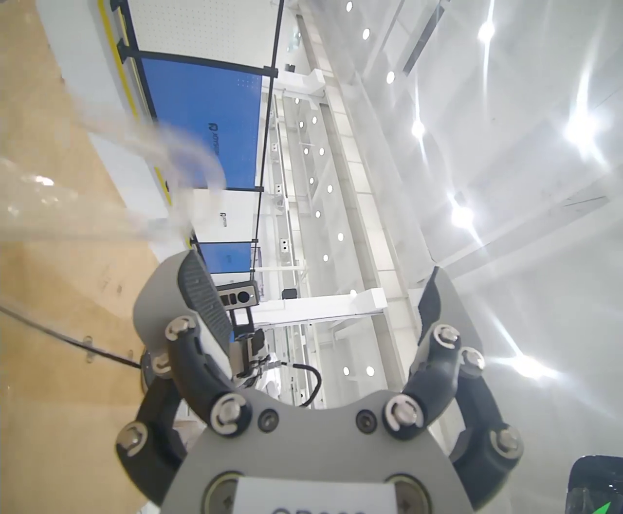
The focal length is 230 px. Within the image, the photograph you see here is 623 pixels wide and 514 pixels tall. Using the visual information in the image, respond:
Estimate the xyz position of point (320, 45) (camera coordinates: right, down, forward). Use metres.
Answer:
(0.096, -5.331, 5.600)

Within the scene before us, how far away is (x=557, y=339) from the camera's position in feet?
8.31

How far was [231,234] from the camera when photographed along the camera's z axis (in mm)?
4178

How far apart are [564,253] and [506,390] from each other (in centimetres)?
198.7

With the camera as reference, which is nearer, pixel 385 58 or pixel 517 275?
pixel 517 275

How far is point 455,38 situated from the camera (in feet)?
10.41

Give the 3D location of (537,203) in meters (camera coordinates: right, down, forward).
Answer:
(2.718, -0.675, 2.715)

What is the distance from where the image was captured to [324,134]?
19.665 feet

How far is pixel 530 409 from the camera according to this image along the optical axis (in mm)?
2748

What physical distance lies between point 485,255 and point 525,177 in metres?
1.15

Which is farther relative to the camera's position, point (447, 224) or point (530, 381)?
point (447, 224)

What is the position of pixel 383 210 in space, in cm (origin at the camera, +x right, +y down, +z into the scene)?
(144.6, -103.7, 504.4)

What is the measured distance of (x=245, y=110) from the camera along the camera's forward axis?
227.6 centimetres

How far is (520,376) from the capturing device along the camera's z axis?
2892 millimetres

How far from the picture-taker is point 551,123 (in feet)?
8.02

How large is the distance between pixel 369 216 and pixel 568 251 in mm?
3257

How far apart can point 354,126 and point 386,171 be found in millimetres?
1520

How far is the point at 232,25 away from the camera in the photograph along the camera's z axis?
1.68 m

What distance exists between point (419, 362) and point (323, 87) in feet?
22.09

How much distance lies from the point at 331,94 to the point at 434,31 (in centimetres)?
260.2

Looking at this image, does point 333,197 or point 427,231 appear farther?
point 333,197

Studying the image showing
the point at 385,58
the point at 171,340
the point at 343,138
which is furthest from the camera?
the point at 343,138

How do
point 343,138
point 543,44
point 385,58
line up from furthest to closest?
point 343,138 > point 385,58 > point 543,44
